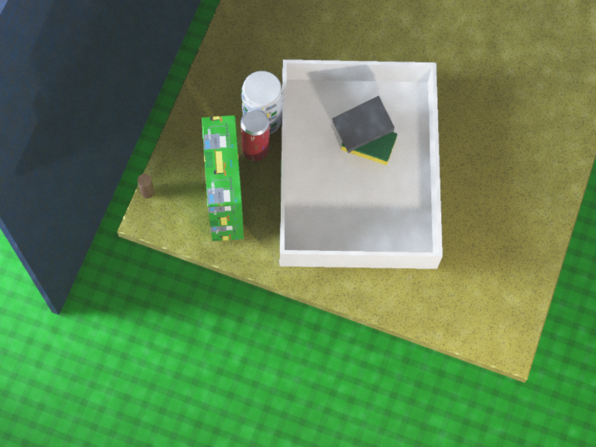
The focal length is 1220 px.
- the cylinder at pixel <146, 185> depth estimate: 2.30 metres.
- depth of the can at pixel <255, 135>: 2.27 metres.
- depth of the box at pixel <223, 178>: 2.17 metres.
